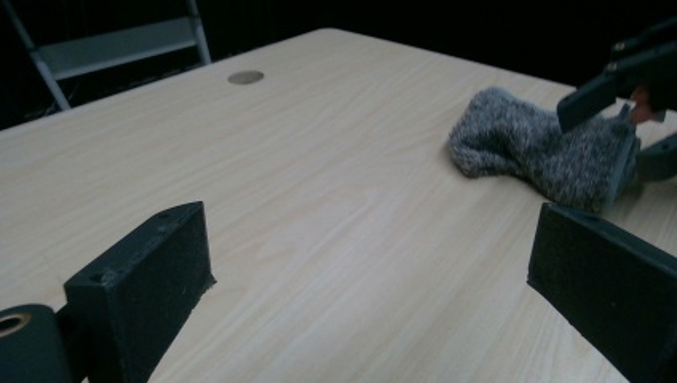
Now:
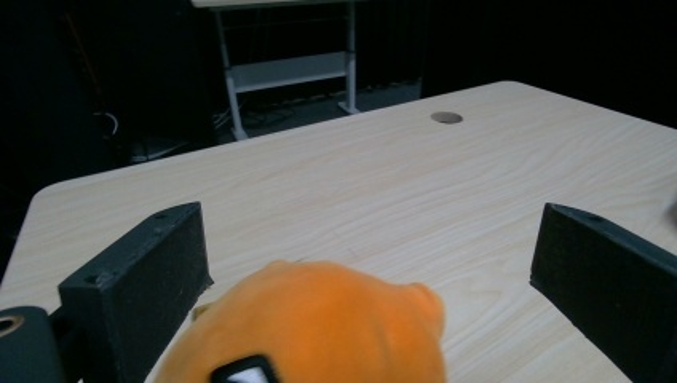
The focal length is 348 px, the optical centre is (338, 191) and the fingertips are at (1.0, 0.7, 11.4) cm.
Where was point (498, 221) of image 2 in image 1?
[269, 193]
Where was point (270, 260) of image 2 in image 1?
out of view
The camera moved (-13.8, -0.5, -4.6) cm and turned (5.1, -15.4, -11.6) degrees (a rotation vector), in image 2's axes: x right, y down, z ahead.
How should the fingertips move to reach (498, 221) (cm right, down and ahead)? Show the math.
Match in image 1: (269, 193)
Lens distortion: small
Without the rotation = (269, 193) rotated by (-5.1, 15.4, 11.6) degrees = (361, 219)
Parallax in x = 361 - 498 = -137 px
Pixels from centre = 361 - 338 = 23 px
Depth = (focal length * move right - pixels from centre * move ahead) / parallax = (348 * (-13.8) - 23 * (-4.6)) / (-137) = (-4802.4 - (-105.8)) / (-137) = -4696.6 / (-137) = 34.3 cm
Right of the camera: about 15.9 cm
Down from the camera: about 2.9 cm
From the fingertips = (right, down, depth) - fingertips = (15.9, 2.9, 34.3) - (1.0, 0.7, 11.4) = (14.9, 2.2, 22.9) cm
Between the fingers? no
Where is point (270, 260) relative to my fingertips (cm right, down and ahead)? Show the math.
Match in image 1: out of view, so can't triangulate
Depth by eye: about 30.4 cm
Right of the camera = (x - centre x) * depth / focal length = (270 - 338) * 30.4 / 348 = -5.9 cm
Down from the camera = (y - centre y) * depth / focal length = (260 - 191) * 30.4 / 348 = 6.0 cm
From the fingertips = (right, down, depth) - fingertips = (-5.9, 6.0, 30.4) - (1.0, 0.7, 11.4) = (-6.9, 5.3, 19.0) cm
Between the fingers? no
